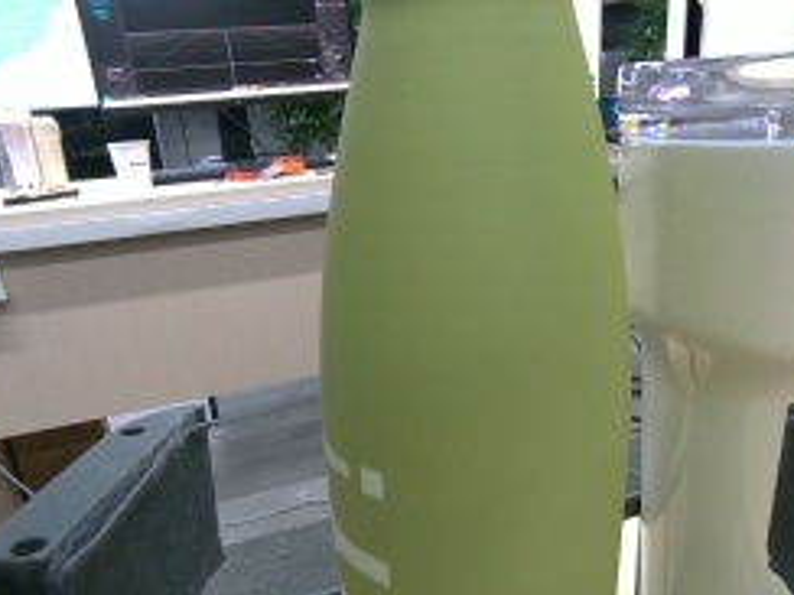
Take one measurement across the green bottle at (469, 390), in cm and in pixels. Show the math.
Real size ≈ 6.2 cm
Opposite edges: (323, 390), (629, 390)
Size in the image = 629 − 323 = 306 px
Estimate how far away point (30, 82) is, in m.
3.524
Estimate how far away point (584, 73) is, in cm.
12.4
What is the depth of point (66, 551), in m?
0.066
